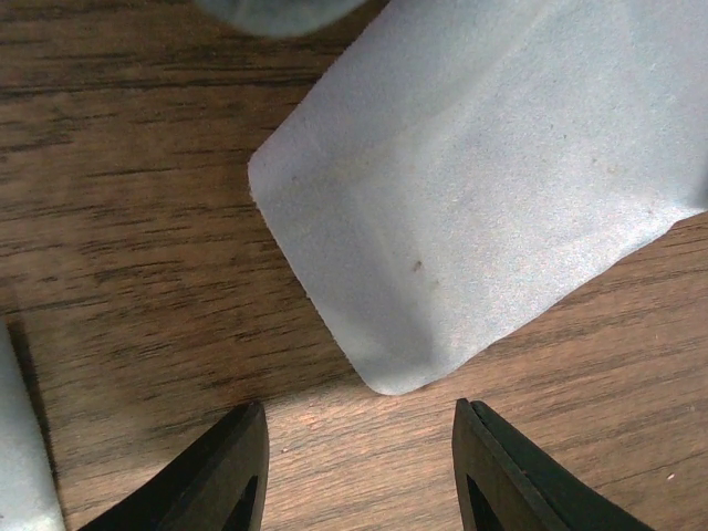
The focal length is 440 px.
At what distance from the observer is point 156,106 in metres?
0.072

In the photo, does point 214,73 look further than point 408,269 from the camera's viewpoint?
No

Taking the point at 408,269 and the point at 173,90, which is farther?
the point at 408,269

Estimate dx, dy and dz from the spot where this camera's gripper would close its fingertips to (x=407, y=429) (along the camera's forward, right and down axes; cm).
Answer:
(1.3, 1.2, 0.6)

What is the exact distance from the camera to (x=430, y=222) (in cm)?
9.2

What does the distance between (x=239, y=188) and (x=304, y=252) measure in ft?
0.058

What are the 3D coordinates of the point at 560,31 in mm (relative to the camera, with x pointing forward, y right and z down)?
(85, 40, -47)

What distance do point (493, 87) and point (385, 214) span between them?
0.033 metres

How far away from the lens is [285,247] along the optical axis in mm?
85

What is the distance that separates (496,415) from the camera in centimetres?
8.2

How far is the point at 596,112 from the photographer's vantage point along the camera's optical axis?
0.093m

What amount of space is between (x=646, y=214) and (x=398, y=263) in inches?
2.56

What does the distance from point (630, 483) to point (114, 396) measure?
0.155 meters

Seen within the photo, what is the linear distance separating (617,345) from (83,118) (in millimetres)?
134

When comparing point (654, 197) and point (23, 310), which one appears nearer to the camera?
point (23, 310)

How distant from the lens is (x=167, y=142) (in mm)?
74

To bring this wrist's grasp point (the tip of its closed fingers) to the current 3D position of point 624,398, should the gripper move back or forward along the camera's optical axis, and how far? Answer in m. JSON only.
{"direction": "forward", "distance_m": 0.031}

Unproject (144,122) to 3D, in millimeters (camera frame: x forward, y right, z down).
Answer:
(72, -36, -25)

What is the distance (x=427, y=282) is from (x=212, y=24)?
6.4 centimetres

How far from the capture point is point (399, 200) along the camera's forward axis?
0.088m

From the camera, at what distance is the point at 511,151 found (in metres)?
0.091

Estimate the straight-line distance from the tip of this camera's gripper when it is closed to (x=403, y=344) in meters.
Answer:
0.020

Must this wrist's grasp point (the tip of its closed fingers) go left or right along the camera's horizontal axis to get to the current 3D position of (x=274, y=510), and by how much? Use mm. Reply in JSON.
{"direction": "left", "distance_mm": 21}

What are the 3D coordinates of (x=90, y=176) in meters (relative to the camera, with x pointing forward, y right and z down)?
(0.073, -0.045, -0.016)

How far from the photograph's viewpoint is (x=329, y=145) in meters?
0.081
